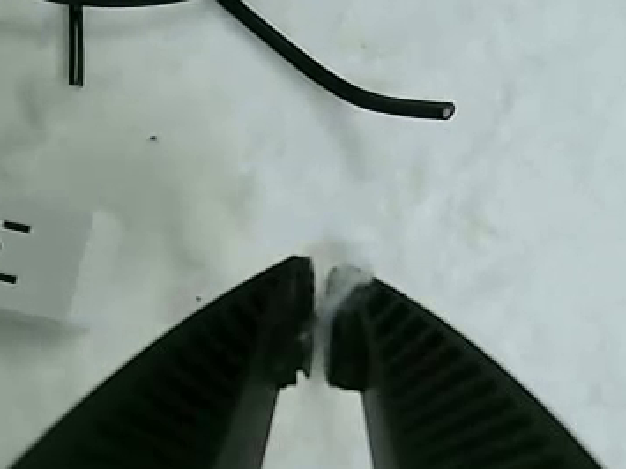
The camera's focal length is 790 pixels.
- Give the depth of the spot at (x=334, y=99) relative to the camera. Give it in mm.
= 212
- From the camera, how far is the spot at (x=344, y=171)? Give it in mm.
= 210
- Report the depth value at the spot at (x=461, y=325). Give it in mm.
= 204
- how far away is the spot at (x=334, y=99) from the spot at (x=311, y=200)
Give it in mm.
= 28
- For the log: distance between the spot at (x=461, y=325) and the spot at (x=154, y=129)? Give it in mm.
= 95
